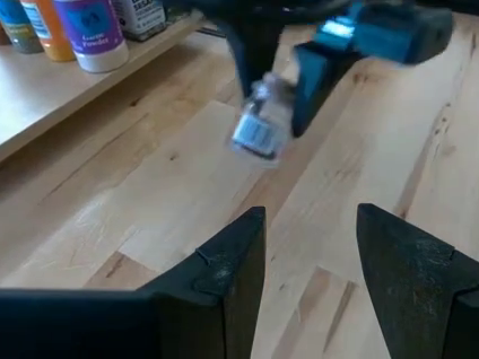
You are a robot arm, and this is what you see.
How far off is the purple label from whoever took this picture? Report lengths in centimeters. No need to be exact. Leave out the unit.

31

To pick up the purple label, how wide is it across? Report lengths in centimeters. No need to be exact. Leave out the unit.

4

